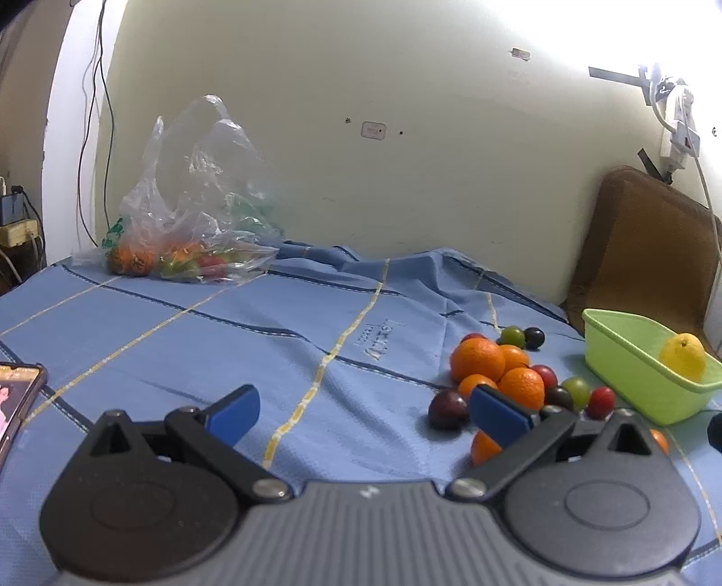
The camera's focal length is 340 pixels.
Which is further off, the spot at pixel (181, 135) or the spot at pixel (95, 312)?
the spot at pixel (181, 135)
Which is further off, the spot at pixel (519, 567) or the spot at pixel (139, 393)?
the spot at pixel (139, 393)
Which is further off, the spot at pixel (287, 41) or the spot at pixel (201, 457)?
the spot at pixel (287, 41)
